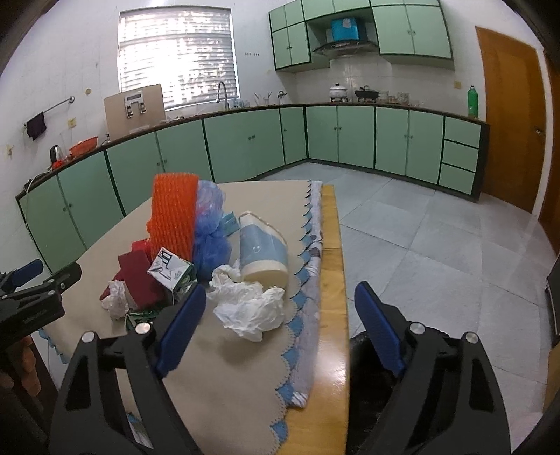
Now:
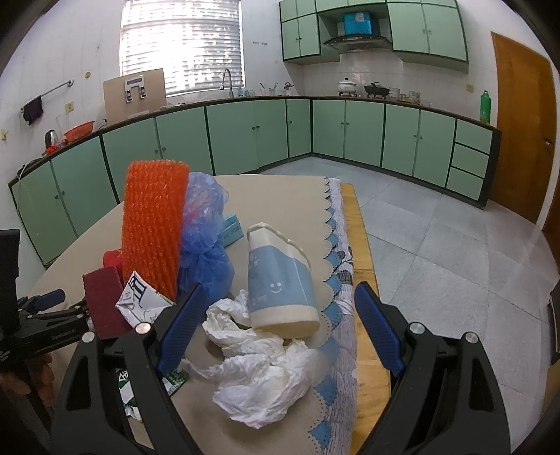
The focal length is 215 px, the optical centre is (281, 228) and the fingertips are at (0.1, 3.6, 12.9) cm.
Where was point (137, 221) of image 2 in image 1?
[164, 214]
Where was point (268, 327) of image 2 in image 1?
[253, 277]
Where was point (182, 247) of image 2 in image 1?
[195, 231]
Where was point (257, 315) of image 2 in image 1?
[245, 268]
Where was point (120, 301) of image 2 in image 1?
[151, 268]
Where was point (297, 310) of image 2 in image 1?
[270, 263]
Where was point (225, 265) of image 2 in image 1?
[225, 243]
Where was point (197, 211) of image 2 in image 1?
[205, 206]
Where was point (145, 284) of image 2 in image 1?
[170, 254]
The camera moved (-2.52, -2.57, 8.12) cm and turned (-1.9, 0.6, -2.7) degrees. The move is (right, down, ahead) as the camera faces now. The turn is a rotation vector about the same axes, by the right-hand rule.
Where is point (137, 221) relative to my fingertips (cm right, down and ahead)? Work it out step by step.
Match in image 1: (164, 214)
Lens distortion: too large to triangulate
Estimated depth: about 14.5 cm
Right of the camera: about -11.6 cm
Down from the camera: about -0.6 cm
Offset = (right, down, depth) - fingertips = (-11.6, -0.6, 14.5) - (0.1, 3.6, 12.9) = (-11.7, -4.2, 1.6) cm
Would the fingertips close on that exact spot? no
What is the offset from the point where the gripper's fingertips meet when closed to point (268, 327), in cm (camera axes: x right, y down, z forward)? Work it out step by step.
Match in image 1: (253, 277)
Lens distortion: too large to triangulate
Estimated depth: about 13.0 cm
Right of the camera: about -0.8 cm
Down from the camera: about 6.5 cm
Offset = (right, down, depth) - fingertips = (-0.8, 6.5, 13.0) - (0.1, 3.6, 12.9) = (-0.9, 2.9, 0.1) cm
Would the fingertips close on that exact spot? no
